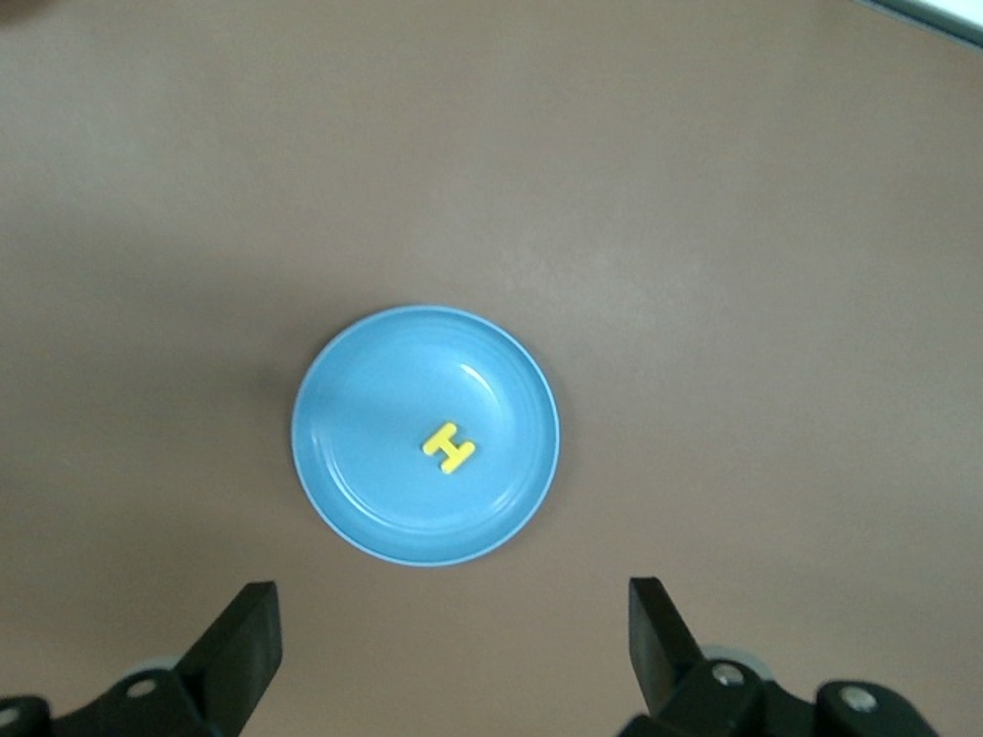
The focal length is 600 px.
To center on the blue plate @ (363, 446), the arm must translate left.
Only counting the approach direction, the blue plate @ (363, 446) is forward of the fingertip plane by 0.288 meters.
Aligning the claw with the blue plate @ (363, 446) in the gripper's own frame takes 0.087 meters to the left and 0.031 meters down.
